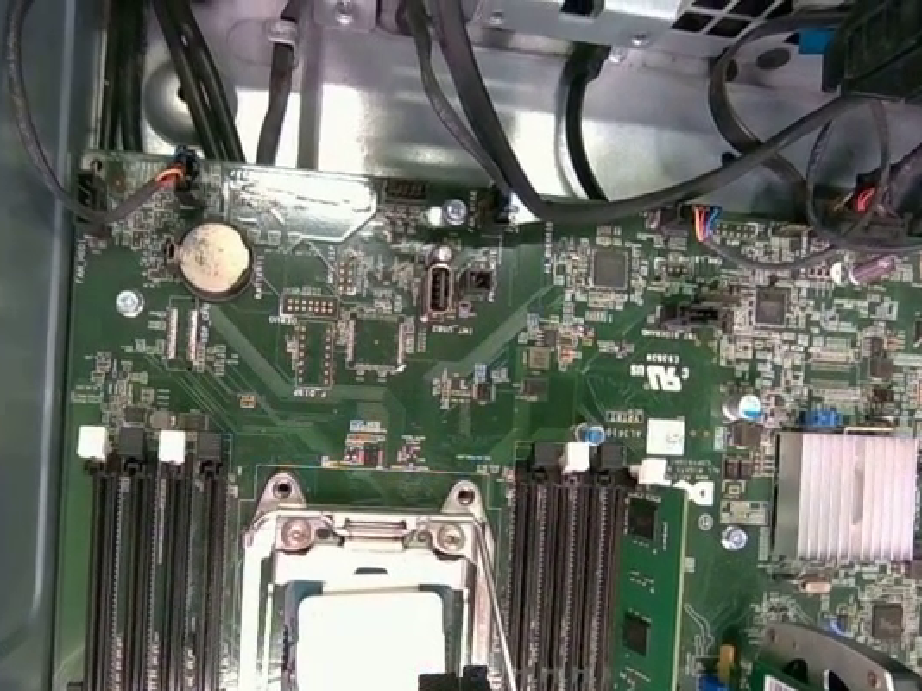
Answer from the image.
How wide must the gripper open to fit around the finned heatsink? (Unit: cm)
The breadth of the finned heatsink is about 4.7 cm.

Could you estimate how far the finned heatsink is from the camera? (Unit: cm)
The estimated depth of the finned heatsink from the camera is 22.1 cm.

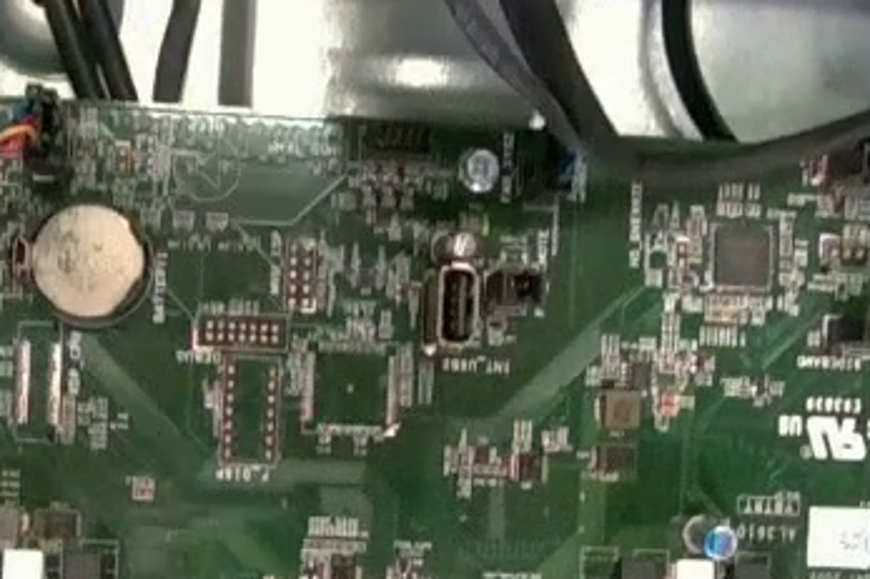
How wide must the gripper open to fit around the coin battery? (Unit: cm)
The breadth of the coin battery is about 2.0 cm.

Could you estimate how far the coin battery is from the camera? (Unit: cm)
The estimated depth of the coin battery from the camera is 17.6 cm.

